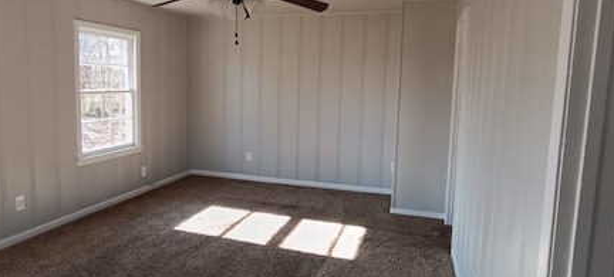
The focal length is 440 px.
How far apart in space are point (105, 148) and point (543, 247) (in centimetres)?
470

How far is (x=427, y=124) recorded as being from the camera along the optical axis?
4.75m

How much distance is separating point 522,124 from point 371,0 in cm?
358

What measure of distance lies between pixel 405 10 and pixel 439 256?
8.09ft

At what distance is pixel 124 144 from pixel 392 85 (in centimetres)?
332

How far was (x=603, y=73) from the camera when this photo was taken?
82 centimetres

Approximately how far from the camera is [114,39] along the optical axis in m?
4.83

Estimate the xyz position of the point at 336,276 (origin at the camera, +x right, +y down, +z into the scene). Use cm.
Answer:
(21, 101, 329)

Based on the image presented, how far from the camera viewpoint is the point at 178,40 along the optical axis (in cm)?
593

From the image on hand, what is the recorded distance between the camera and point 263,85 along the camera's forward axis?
6.03m

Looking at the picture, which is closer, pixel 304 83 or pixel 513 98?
pixel 513 98

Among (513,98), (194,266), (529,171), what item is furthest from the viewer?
(194,266)

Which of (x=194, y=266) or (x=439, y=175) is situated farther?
(x=439, y=175)

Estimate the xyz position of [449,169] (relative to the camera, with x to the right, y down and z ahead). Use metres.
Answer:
(1.42, 0.31, 4.56)

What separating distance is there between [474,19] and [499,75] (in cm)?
124

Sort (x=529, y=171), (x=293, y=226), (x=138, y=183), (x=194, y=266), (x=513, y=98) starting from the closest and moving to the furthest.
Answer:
(x=529, y=171)
(x=513, y=98)
(x=194, y=266)
(x=293, y=226)
(x=138, y=183)

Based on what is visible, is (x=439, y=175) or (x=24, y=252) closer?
(x=24, y=252)

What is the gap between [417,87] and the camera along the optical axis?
4.73 m

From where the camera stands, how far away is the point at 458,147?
400cm

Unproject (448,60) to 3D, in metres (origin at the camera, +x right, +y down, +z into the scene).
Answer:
(1.42, -0.79, 4.60)

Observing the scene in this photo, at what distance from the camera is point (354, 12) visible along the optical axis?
5.52 m

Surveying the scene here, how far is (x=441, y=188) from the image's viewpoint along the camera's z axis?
482cm

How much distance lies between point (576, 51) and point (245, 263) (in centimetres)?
300
